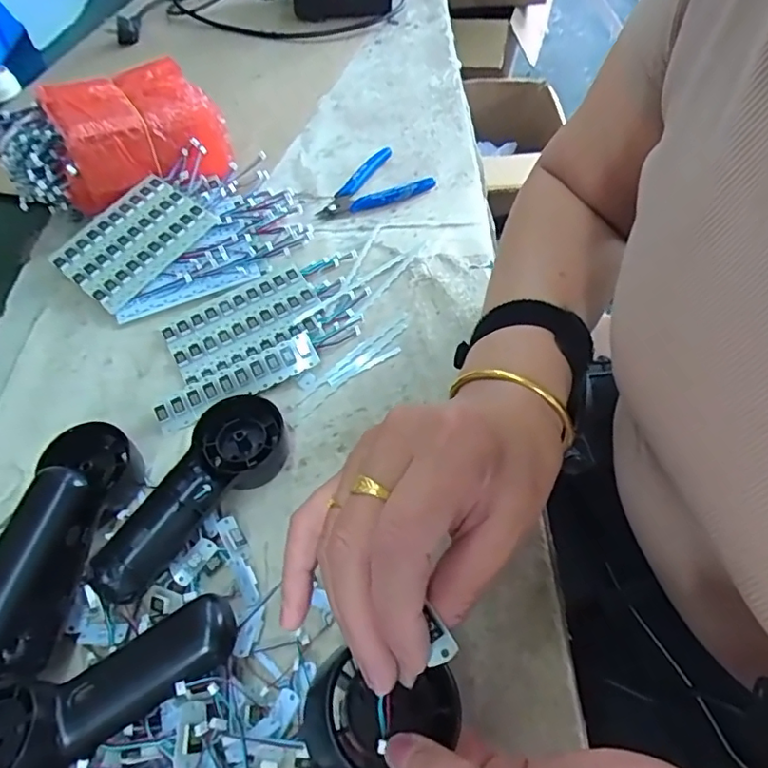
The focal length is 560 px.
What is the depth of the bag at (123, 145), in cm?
55.4
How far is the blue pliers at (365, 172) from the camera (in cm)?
56.9
